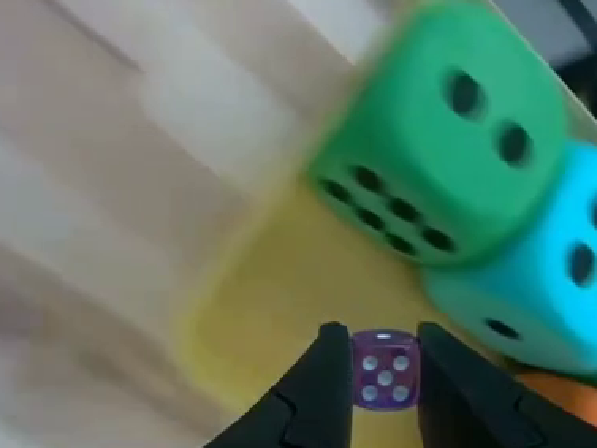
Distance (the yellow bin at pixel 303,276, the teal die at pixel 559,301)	113 millimetres.
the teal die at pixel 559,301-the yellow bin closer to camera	The teal die.
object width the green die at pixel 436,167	81 millimetres.
